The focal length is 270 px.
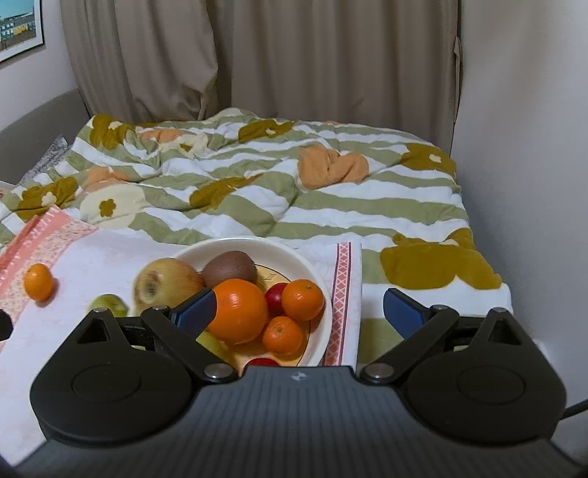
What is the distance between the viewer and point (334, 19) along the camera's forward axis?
93.4 cm

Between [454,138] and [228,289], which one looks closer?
[228,289]

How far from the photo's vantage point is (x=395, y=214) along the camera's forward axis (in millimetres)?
661

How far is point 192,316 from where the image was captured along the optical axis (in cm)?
10.3

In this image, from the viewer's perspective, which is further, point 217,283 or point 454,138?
point 454,138

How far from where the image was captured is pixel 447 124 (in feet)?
3.43

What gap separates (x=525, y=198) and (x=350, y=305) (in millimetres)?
633

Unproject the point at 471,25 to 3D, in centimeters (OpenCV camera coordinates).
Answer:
(67.1, -77.1, 67.3)

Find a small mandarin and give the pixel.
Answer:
(38,282)

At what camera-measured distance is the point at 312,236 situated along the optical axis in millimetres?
630

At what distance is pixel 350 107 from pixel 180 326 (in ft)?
4.36

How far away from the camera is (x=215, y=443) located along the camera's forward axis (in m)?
0.04

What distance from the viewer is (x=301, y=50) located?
108.1 cm

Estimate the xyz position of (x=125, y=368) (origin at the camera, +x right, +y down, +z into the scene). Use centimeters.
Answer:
(-4.1, 3.4, 5.0)

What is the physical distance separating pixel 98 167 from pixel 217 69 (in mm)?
681

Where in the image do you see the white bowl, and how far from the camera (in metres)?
(323,305), 0.241 metres

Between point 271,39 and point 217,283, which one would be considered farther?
point 271,39

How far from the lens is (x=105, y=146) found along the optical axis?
0.94 metres

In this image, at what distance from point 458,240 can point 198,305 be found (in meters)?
0.54
